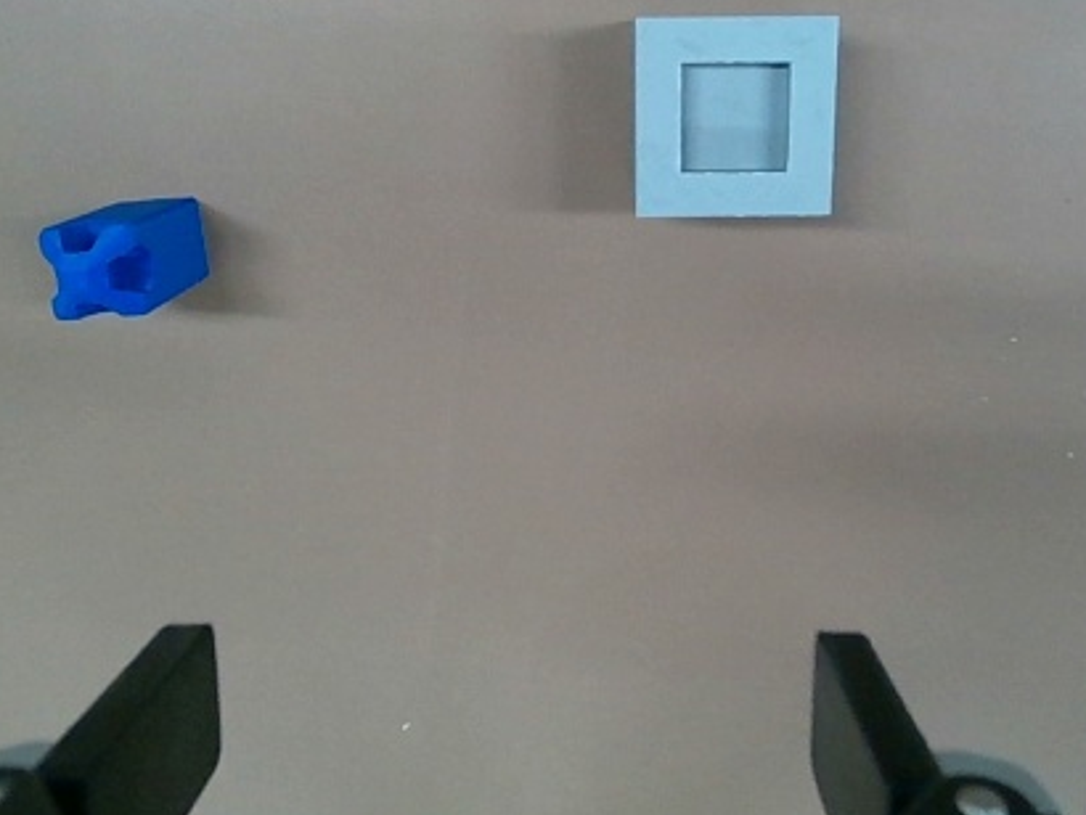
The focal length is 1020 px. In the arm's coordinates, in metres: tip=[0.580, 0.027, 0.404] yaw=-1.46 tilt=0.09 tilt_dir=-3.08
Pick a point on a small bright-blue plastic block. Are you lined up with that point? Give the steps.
Small bright-blue plastic block: pixel (123, 257)
Where the gripper would land: (585, 213)
Offset right in the picture ≈ -0.220 m
Offset up in the picture ≈ -0.006 m
Picture right, in the arm's axes = (cos(yaw), sin(yaw)) = (cos(-1.46), sin(-1.46)) = (0.111, -0.994)
Picture up, in the arm's axes = (-sin(yaw), cos(yaw)) = (0.994, 0.111)
Move = offset right × picture right + offset up × picture up = -0.220 × (0.111, -0.994) + (-0.006) × (0.994, 0.111) = (-0.030, 0.218) m
Goal = tip + move = (0.580, 0.027) + (-0.030, 0.218) = (0.550, 0.245) m
Distance to move = √((-0.030)² + 0.218²) = 0.220 m
Lined up (within 0.02 m)? 0.220 ≥ 0.02, so no
